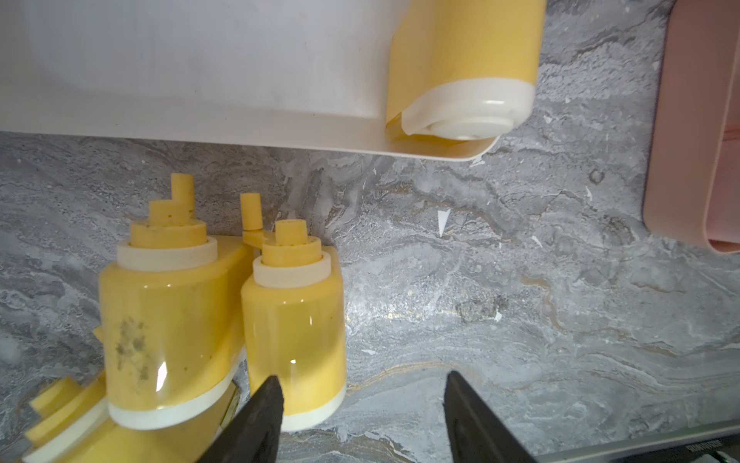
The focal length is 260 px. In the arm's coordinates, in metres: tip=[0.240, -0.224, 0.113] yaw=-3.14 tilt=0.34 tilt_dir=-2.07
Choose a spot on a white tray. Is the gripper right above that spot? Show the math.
White tray: at (199, 80)
Spot straight below the gripper: (341, 285)
Offset right in the image ≈ -0.082 m
Offset up in the image ≈ 0.125 m
Image right, in the arm's axes = (cos(yaw), sin(yaw)) = (cos(-3.14), sin(-3.14)) = (-1.000, -0.002)
Image up, in the arm's axes = (-sin(yaw), cos(yaw)) = (0.002, -1.000)
Move = offset right × image right + offset up × image up = -0.082 × (-1.000, -0.002) + 0.125 × (0.002, -1.000) = (0.082, -0.125) m
Target = tip + move = (0.240, -0.224) + (0.082, -0.125) = (0.322, -0.349) m
Distance to move = √(0.082² + (-0.125)²) = 0.149 m
Lined up (within 0.02 m)? 0.149 ≥ 0.02, so no
